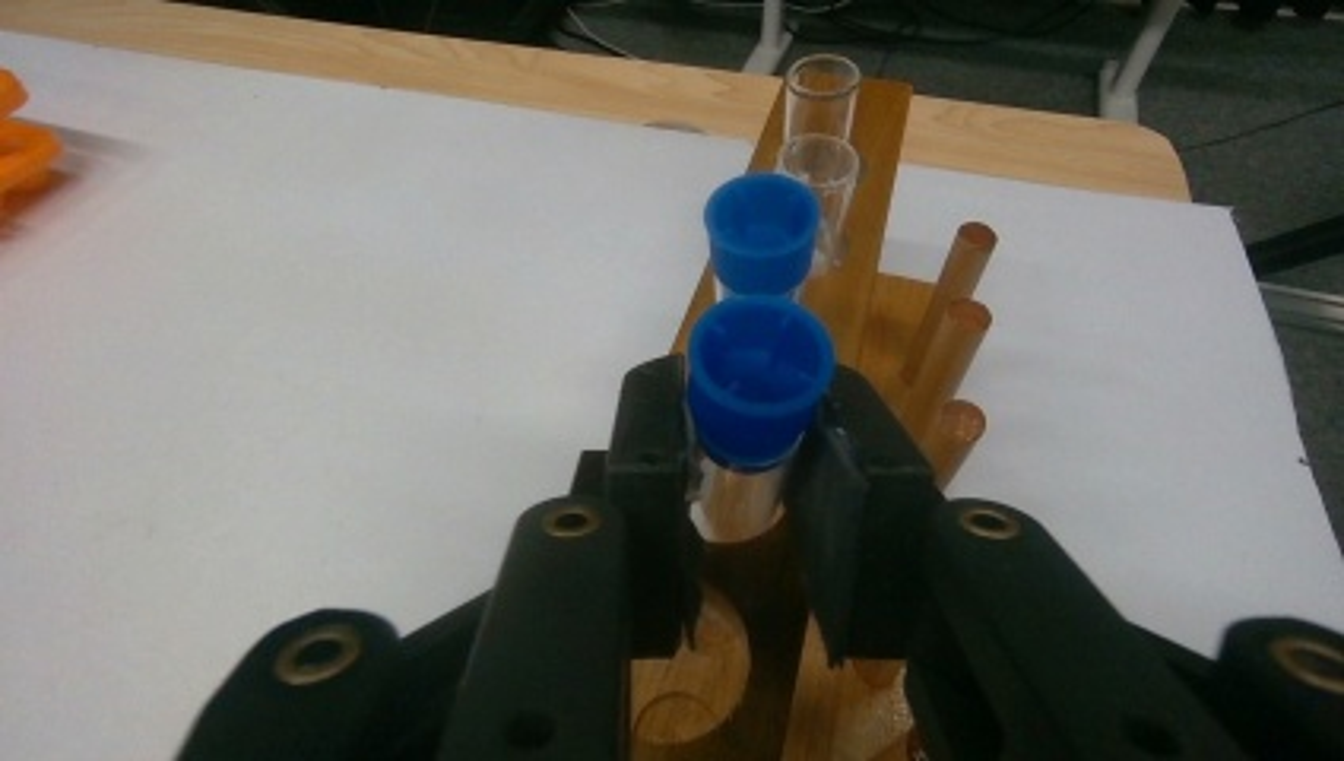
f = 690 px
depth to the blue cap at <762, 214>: 8.4 cm
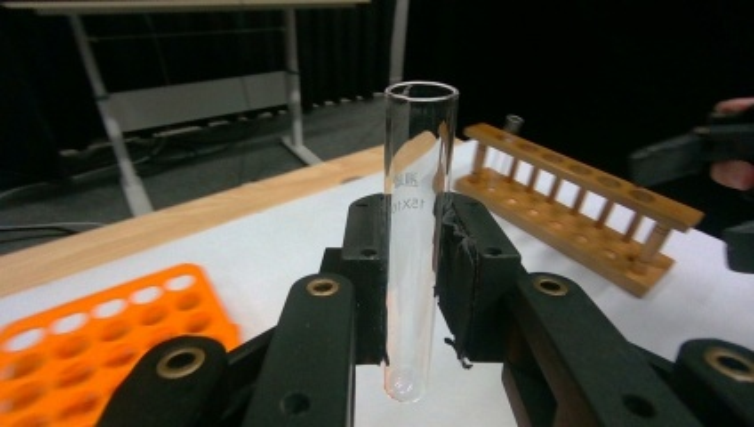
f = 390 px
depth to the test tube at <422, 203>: 7.8 cm
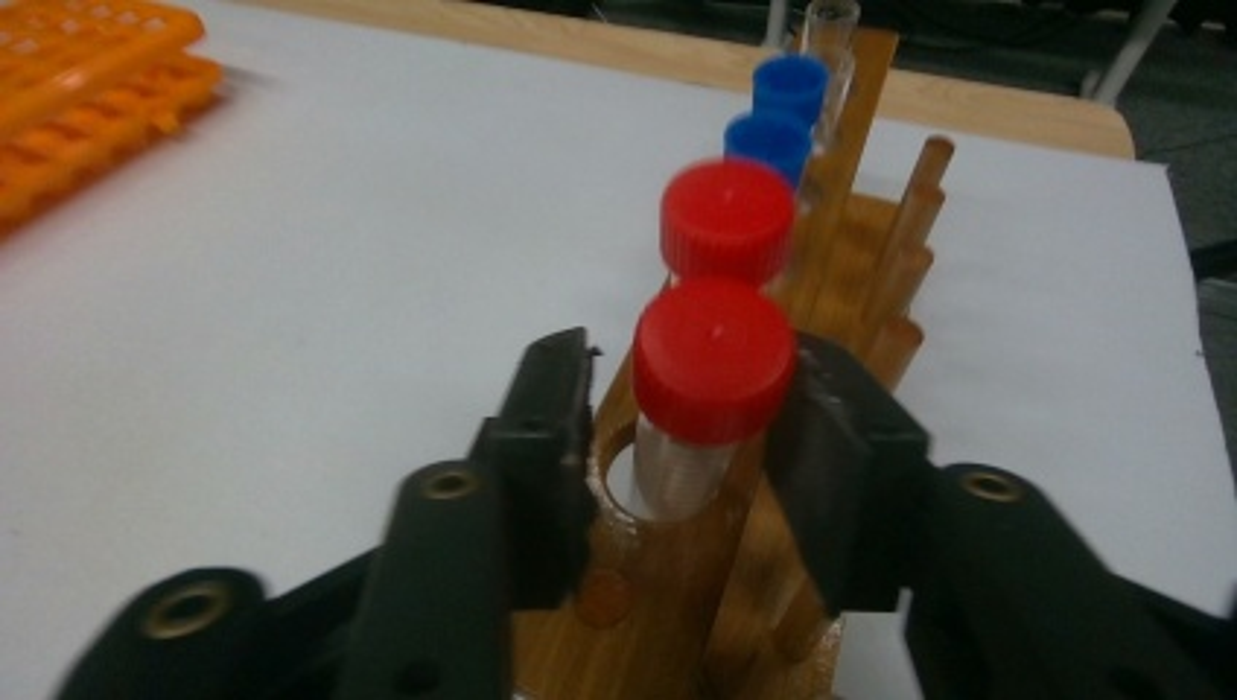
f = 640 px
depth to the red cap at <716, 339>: 6.7 cm
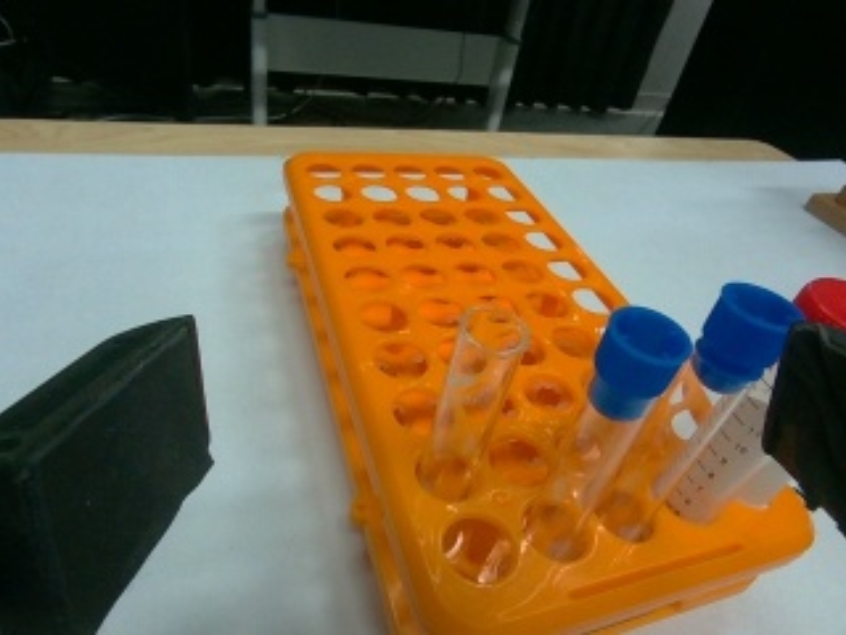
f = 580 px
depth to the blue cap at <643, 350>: 11.2 cm
